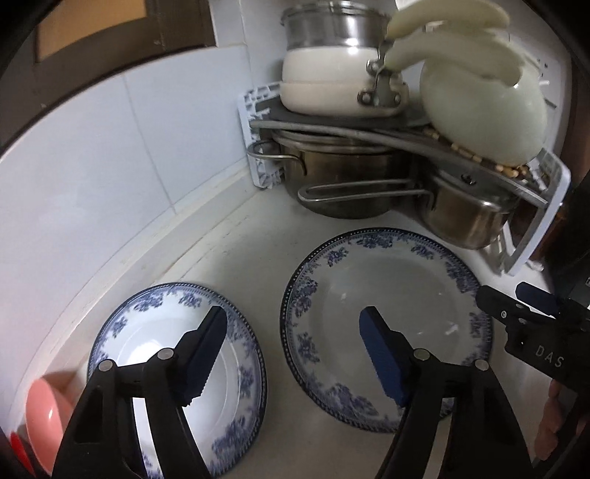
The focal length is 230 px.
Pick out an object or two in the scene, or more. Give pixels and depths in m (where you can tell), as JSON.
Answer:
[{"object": "white corner rack", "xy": [535, 228]}, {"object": "large blue-and-white plate", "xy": [387, 295], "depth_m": 0.210}, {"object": "smaller blue-and-white bowl", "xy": [148, 332], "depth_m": 0.200}, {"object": "pale lid", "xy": [487, 114]}, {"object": "pink bowl", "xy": [42, 409]}]

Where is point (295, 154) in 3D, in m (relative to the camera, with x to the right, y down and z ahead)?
(0.004, -0.113, 0.249)

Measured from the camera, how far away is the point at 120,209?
0.19 metres

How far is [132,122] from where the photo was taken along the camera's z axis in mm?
164

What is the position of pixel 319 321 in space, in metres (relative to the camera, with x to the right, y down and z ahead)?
(0.025, 0.064, 0.199)

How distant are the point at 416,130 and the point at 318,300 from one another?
20.7 centimetres

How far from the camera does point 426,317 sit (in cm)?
18.6

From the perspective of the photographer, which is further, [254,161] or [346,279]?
[254,161]

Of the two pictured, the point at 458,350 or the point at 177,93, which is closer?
the point at 458,350

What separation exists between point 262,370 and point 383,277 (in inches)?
5.92

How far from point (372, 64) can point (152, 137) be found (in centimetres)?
24.3

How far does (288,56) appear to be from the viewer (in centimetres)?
19.4

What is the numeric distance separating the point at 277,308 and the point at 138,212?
192 millimetres

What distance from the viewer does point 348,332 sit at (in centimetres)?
19.0

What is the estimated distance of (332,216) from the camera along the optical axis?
0.29 metres

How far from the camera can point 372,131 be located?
0.640ft

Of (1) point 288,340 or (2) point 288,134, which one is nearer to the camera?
(1) point 288,340

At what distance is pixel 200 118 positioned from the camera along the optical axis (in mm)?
232
